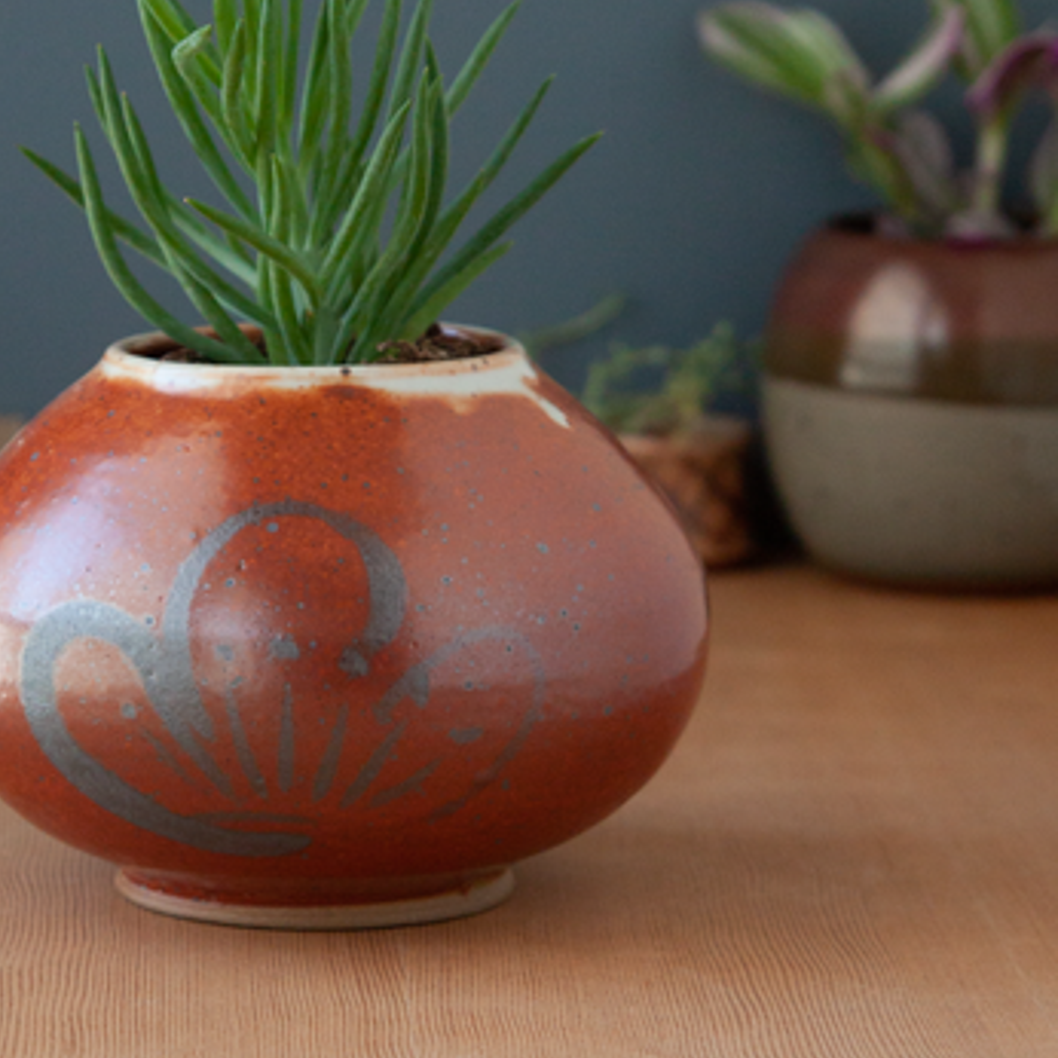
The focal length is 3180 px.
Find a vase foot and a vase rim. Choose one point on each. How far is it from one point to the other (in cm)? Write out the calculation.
Vase foot: at (322, 912), depth: about 60.7 cm
Vase rim: at (316, 374), depth: about 58.7 cm
Offset across the image: about 10.3 cm
Depth offset = 60.7 - 58.7 = 2.0 cm
Distance = sqrt(offset across the image^2 + depth offset^2) = sqrt(10.3^2 + 2.0^2) = 10.5 cm
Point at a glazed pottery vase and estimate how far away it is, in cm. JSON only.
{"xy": [313, 634], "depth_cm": 56.6}
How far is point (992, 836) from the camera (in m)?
0.686
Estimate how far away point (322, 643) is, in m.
0.566
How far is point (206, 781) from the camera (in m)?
0.571
